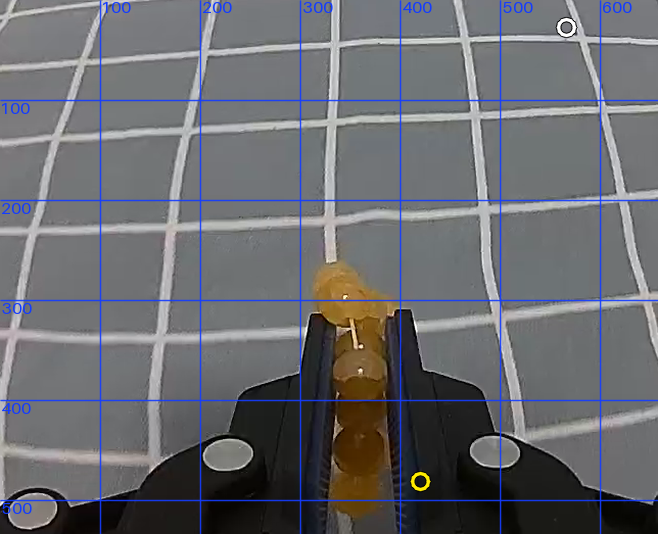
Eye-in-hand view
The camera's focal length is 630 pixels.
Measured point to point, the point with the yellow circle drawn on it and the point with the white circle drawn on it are 8.5 inches apart.
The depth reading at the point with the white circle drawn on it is 9.0 inches.
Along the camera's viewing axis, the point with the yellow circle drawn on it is 2.9 inches out.
